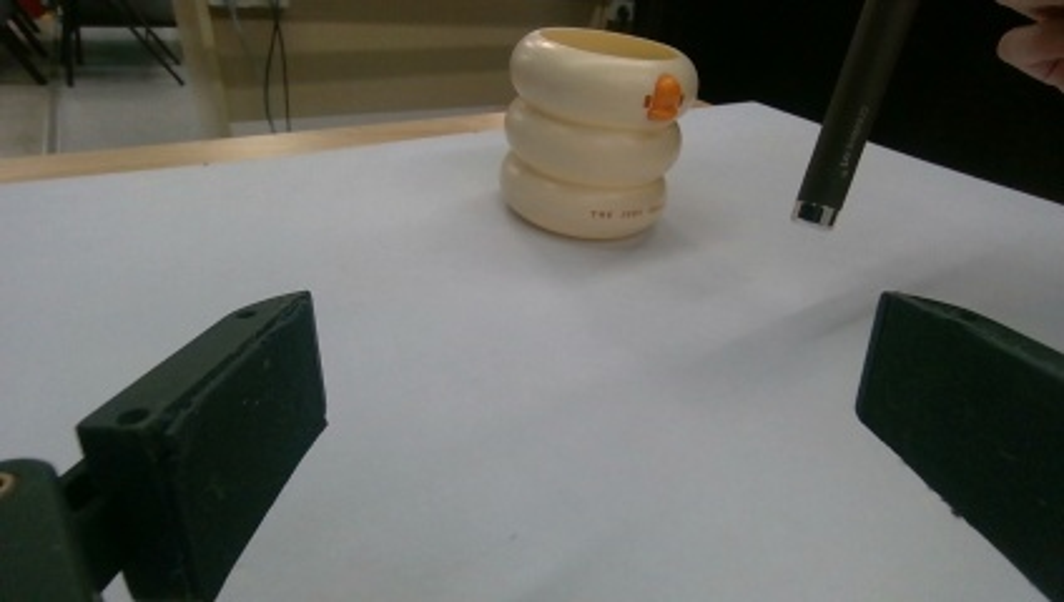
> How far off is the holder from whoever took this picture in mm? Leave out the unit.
277
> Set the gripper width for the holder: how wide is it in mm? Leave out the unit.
95
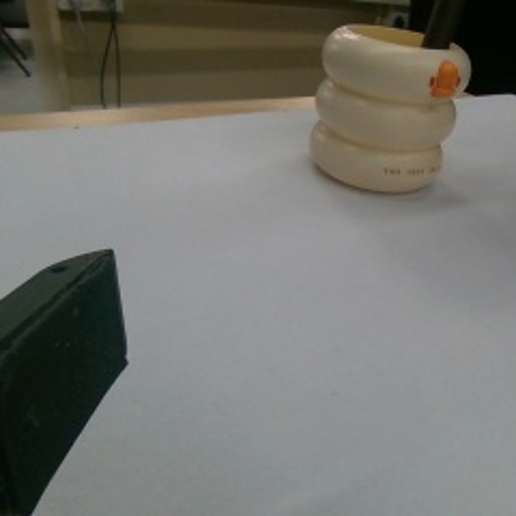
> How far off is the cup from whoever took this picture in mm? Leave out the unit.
300
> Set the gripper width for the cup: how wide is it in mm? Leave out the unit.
98
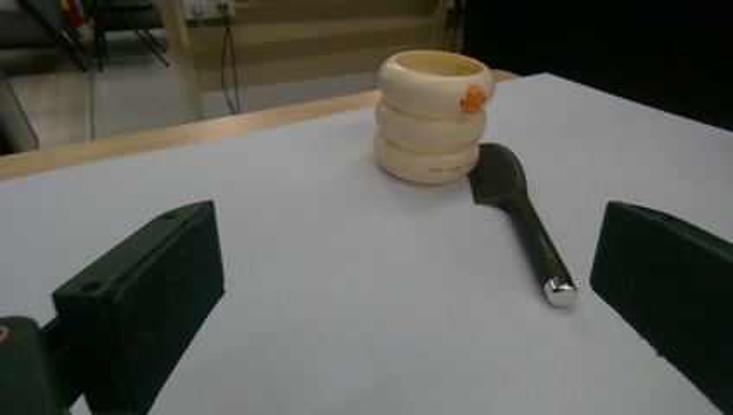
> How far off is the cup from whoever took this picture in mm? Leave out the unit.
303
